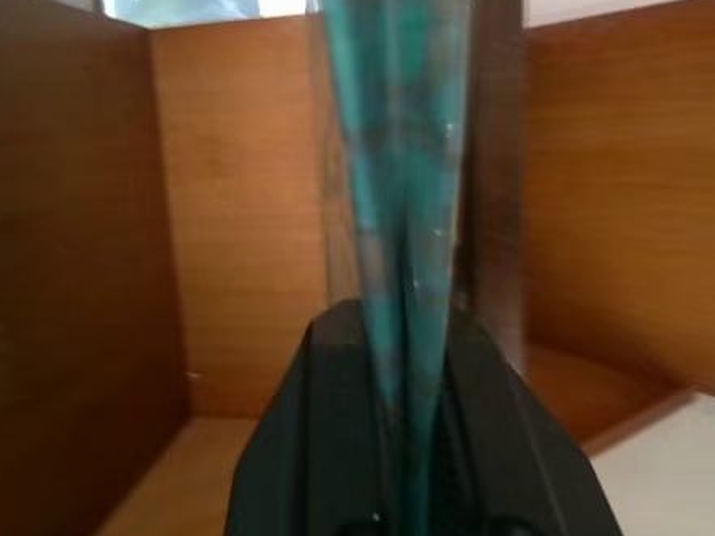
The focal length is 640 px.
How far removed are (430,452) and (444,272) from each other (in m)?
0.021

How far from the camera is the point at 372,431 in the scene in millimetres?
66

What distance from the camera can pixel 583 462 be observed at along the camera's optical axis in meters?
0.070

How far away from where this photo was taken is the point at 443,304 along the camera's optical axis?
2.89 inches

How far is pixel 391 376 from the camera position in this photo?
0.240 feet

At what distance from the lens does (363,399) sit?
0.069 metres

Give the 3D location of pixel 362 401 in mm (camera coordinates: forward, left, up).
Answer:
(68, 0, -14)

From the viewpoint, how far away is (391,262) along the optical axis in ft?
0.241

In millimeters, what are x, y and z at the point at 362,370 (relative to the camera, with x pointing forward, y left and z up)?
(72, 0, -12)

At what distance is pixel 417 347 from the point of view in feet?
0.240

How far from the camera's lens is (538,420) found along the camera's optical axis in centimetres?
7.1

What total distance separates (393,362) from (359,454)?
13mm

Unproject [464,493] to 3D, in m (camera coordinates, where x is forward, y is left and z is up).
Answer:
(0.064, -0.011, -0.023)

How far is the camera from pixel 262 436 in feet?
0.220
